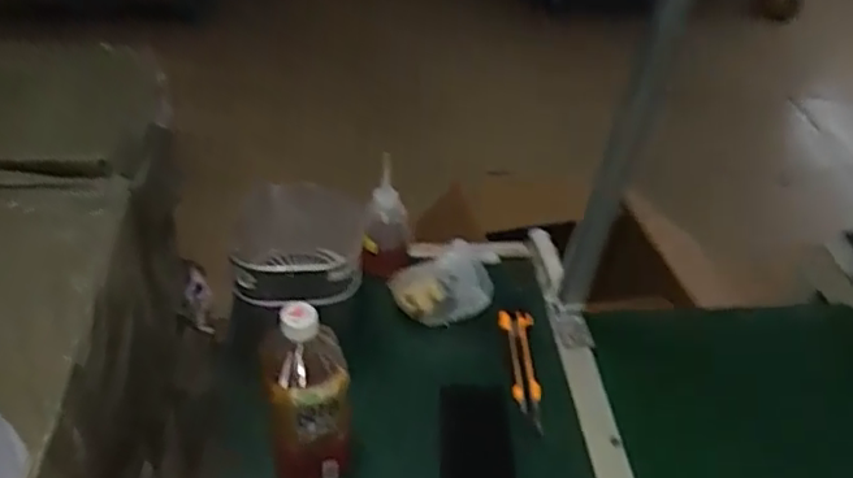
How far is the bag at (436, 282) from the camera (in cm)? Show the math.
Edges: (401, 310), (499, 256)
Actual size ≈ 13.6 cm
Apparent size = √((499 - 401)² + (310 - 256)²) = 112 px
Focal length ≈ 740 px
Depth = focal length × actual size / apparent size = 740 × 13.6 / 112 = 89.9 cm
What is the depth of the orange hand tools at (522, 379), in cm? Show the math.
Edges: (526, 311), (540, 434)
Actual size ≈ 14.2 cm
Apparent size = √((540 - 526)² + (434 - 311)²) = 124 px
Depth = focal length × actual size / apparent size = 740 × 14.2 / 124 = 84.7 cm
